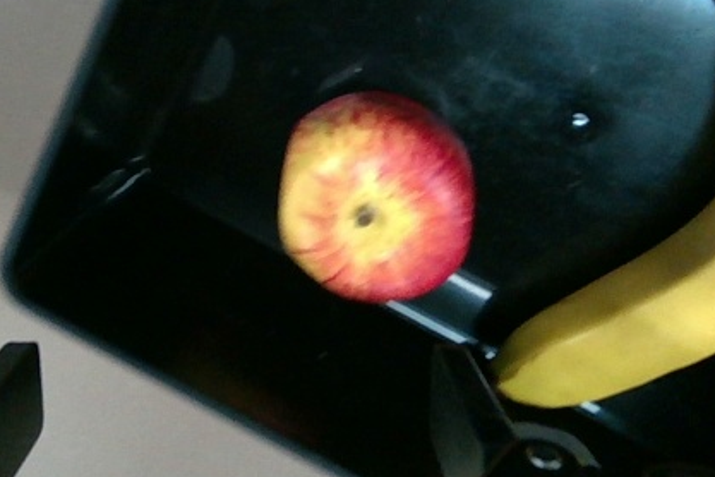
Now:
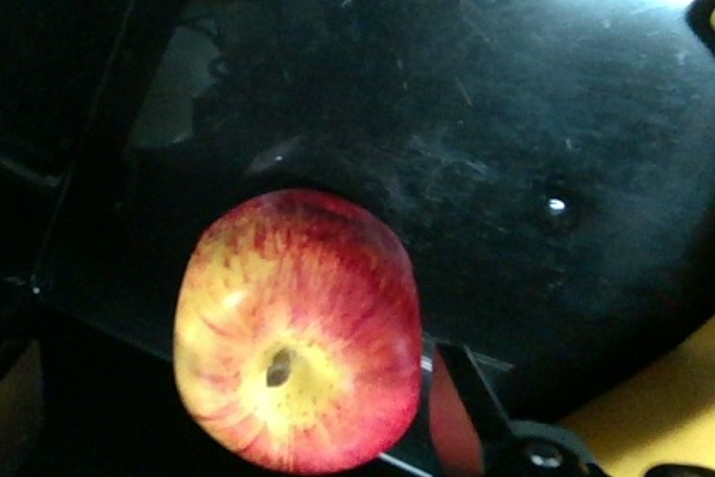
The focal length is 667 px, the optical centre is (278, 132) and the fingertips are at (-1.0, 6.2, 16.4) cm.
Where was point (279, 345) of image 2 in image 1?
[366, 196]
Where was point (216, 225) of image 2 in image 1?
[310, 115]
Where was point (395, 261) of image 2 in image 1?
[455, 142]
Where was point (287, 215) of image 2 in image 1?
[374, 103]
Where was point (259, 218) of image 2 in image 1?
[353, 105]
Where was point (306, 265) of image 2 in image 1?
[392, 135]
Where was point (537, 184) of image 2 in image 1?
[565, 101]
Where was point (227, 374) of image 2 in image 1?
[326, 215]
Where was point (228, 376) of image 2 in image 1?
[327, 217]
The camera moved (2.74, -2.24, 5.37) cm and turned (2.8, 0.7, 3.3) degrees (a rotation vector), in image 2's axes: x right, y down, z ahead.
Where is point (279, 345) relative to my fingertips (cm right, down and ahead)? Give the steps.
Same point in image 1: (366, 196)
Lens distortion: small
Corrected for the turn = (366, 196) rotated by (-2.8, -0.7, -3.3) degrees = (363, 224)
Shift in y = 224 - 345 = -121 px
Pixels from centre = 224 - 132 = 92 px
Depth = (focal length · move down - pixels from centre · move ahead) / shift = (667 · (-2.24) - 92 · 5.37) / (-121) = (-1494.08 - 494.04) / (-121) = -1988.12 / (-121) = 16.4 cm
Right of the camera = (x - centre x) · depth / focal length = (279 - 278) · 16.4 / 667 = 0.0 cm
Down from the camera = (y - centre y) · depth / focal length = (345 - 132) · 16.4 / 667 = 5.2 cm
Offset = (right, down, depth) - fingertips = (0.0, 5.2, 16.4) - (-1.0, 6.2, 16.4) = (1.0, -1.0, 0.0) cm
Would closing now pinch that exact spot? yes
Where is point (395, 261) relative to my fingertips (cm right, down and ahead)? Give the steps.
Same point in image 1: (455, 142)
Lens distortion: small
Corrected for the turn = (455, 142) rotated by (-2.8, -0.7, -3.3) degrees = (448, 165)
Shift in y = 165 - 261 = -96 px
Pixels from centre = 165 - 132 = 33 px
Depth = (focal length · move down - pixels from centre · move ahead) / shift = (667 · (-2.24) - 33 · 5.37) / (-96) = (-1494.08 - 177.21) / (-96) = -1671.29 / (-96) = 17.4 cm
Right of the camera = (x - centre x) · depth / focal length = (395 - 278) · 17.4 / 667 = 3.1 cm
Down from the camera = (y - centre y) · depth / focal length = (261 - 132) · 17.4 / 667 = 3.4 cm
Offset = (right, down, depth) - fingertips = (3.1, 3.4, 17.4) - (-1.0, 6.2, 16.4) = (4.1, -2.8, 1.0) cm
Would closing now pinch that exact spot? no
